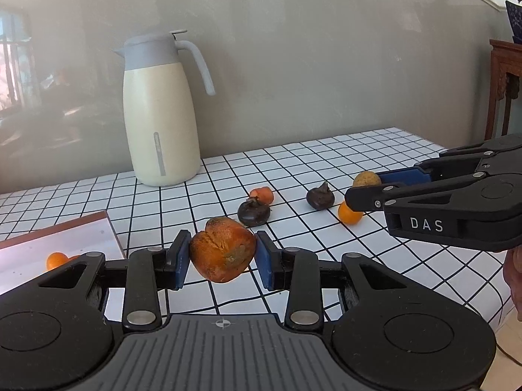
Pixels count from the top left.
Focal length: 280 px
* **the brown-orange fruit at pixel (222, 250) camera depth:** 13.3 cm
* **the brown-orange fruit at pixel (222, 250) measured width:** 3.3 cm
